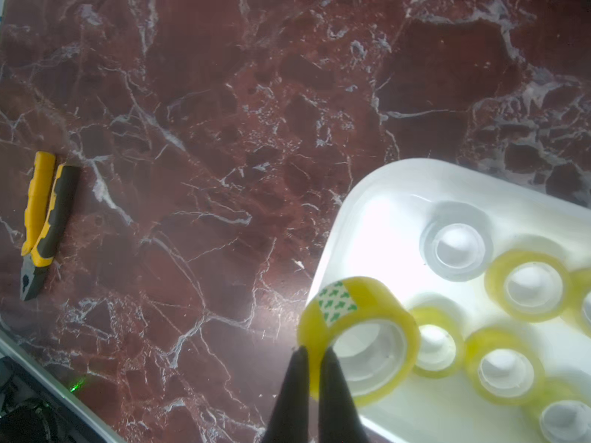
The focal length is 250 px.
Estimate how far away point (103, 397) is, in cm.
31.2
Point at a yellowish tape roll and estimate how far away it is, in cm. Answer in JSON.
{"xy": [356, 317], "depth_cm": 9.4}
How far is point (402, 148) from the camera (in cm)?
21.2
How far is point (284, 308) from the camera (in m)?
0.25
